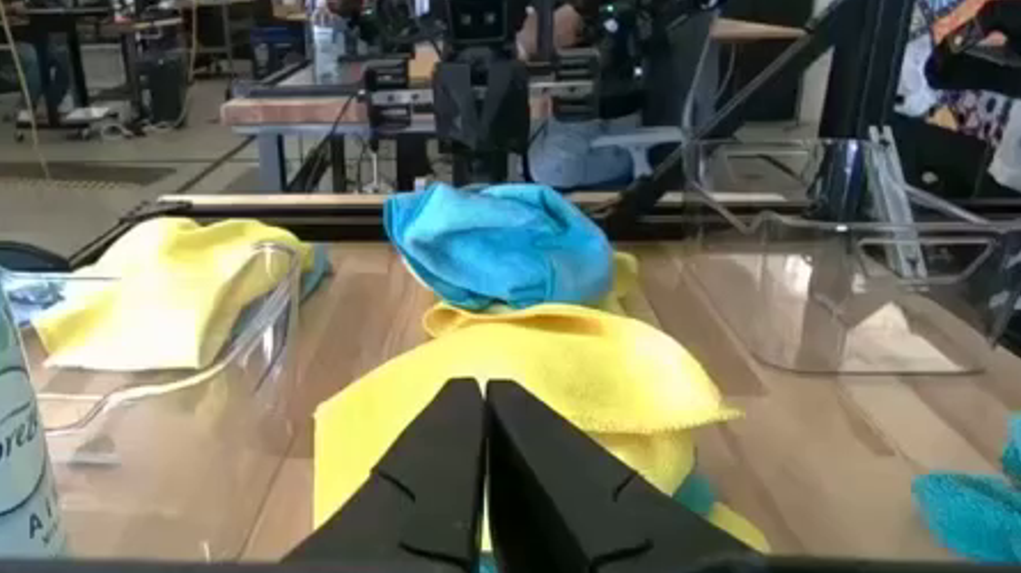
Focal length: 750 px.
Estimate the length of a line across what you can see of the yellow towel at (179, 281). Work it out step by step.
Actual size: about 17.0 cm
Opposite edges: (92, 368), (243, 220)
Size in the image = sqrt((243 - 92)^2 + (368 - 220)^2) = 211 px
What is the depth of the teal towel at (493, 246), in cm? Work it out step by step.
Actual size: about 15.9 cm
Opposite edges: (398, 249), (609, 243)
Size in the image = sqrt((609 - 398)^2 + (249 - 243)^2) = 211 px
Depth = focal length * actual size / size in the image = 750 * 15.9 / 211 = 56.5 cm
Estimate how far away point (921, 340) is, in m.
0.483
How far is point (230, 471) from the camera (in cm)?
36.1
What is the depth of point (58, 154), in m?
5.029
